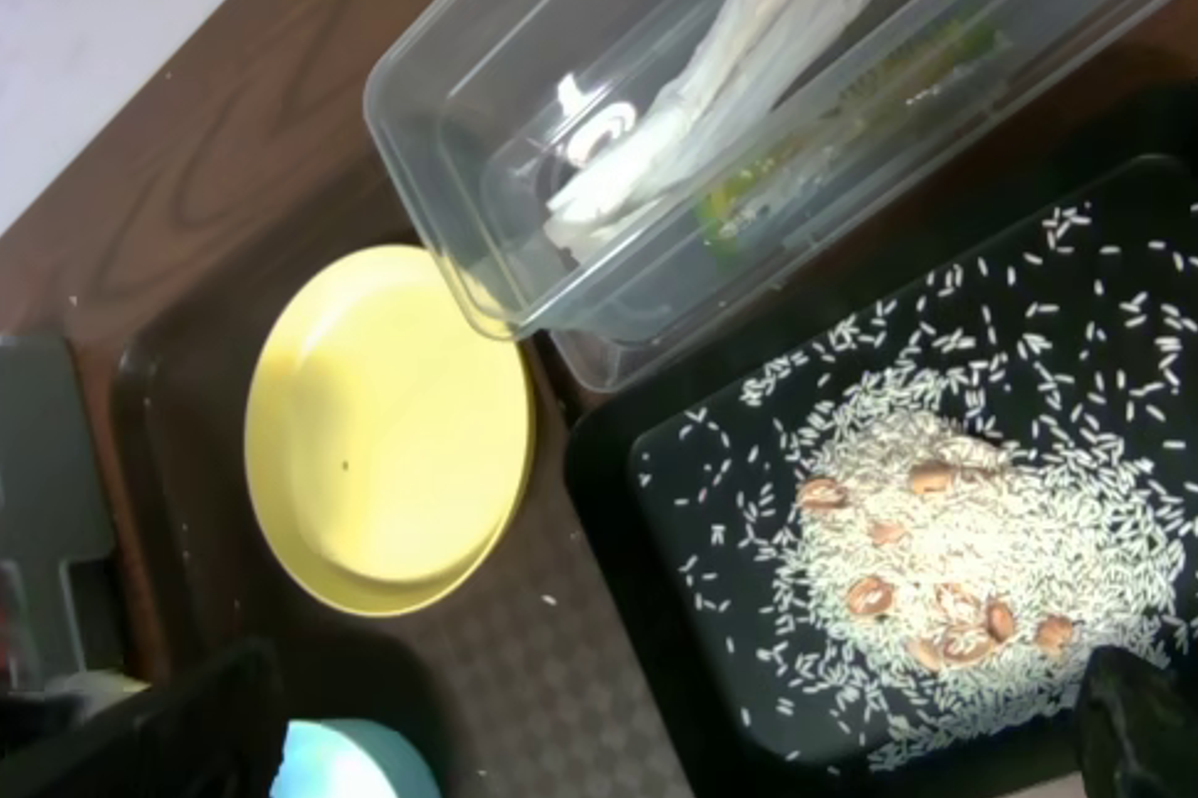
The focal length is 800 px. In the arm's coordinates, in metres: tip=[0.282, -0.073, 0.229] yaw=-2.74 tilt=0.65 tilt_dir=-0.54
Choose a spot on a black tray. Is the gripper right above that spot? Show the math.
Black tray: at (1184, 144)
Spot straight below the gripper: (921, 561)
Gap right in the picture ≈ 0.090 m
Gap up in the picture ≈ 0.146 m
Picture right, in the arm's axes = (cos(yaw), sin(yaw)) = (cos(-2.74), sin(-2.74)) = (-0.920, -0.391)
Picture up, in the arm's axes = (-sin(yaw), cos(yaw)) = (0.391, -0.920)
Move = gap right · picture right + gap up · picture up = 0.090 · (-0.920, -0.391) + 0.146 · (0.391, -0.920) = (-0.026, -0.170) m
Goal = tip + move = (0.282, -0.073) + (-0.026, -0.170) = (0.256, -0.243) m
Distance to move = √((-0.026)² + (-0.170)²) = 0.172 m
Lined up (within 0.02 m)? 0.172 ≥ 0.02, so no
